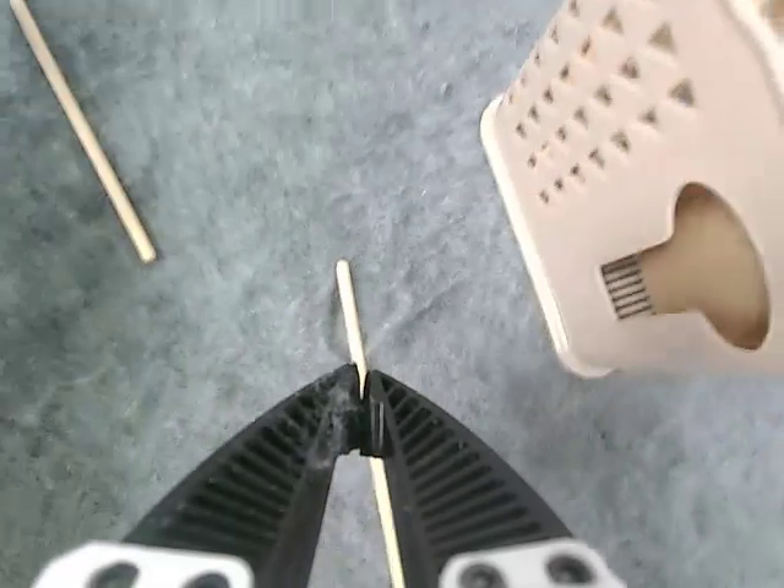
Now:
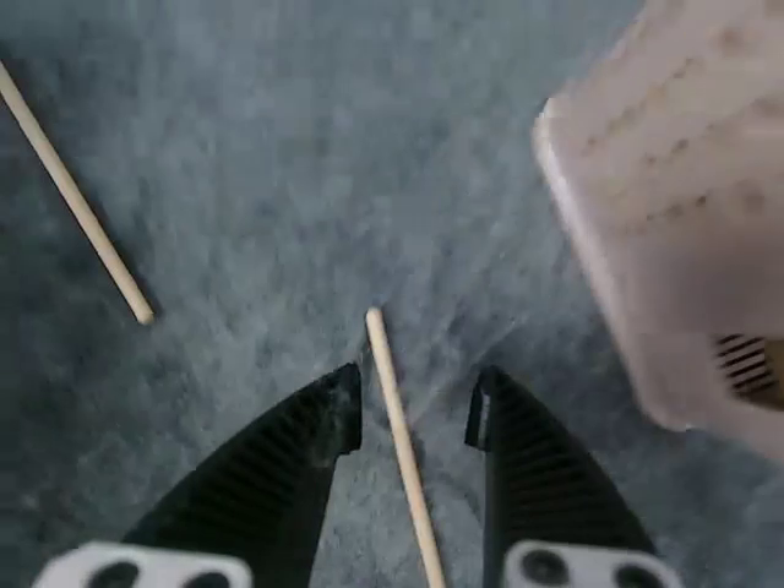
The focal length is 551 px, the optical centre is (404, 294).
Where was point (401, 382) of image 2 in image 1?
[361, 321]
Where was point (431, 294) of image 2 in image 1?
[391, 252]
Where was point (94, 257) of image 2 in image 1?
[107, 202]
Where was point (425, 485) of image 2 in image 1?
hidden
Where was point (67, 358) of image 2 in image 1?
[79, 285]
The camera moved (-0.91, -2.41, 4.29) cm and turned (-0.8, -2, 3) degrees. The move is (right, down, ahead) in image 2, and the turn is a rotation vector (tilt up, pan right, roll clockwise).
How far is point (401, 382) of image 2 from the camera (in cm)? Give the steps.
Match in image 1: (361, 321)
Lens distortion: small
With the camera's turn undone = (361, 321) rotated by (0.8, 2, -3) degrees = (382, 315)
Parallax in y = 315 − 382 = -67 px
Pixels from centre = 315 − 294 = 21 px
Depth = (focal length × move down − pixels from centre × move ahead) ÷ parallax = (551 × (-2.41) − 21 × 4.29) ÷ (-67) = (-1327.91 − 90.09) ÷ (-67) = -1418 ÷ (-67) = 21.2 cm
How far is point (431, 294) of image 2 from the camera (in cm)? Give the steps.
Match in image 1: (391, 252)
Lens distortion: small
With the camera's turn undone = (391, 252) rotated by (0.8, 2, -3) degrees = (408, 245)
Parallax in y = 245 − 294 = -49 px
Pixels from centre = 245 − 294 = -49 px
Depth = (focal length × move down − pixels from centre × move ahead) ÷ parallax = (551 × (-2.41) − (-49) × 4.29) ÷ (-49) = (-1327.91 − (-210.21)) ÷ (-49) = -1117.7 ÷ (-49) = 22.8 cm
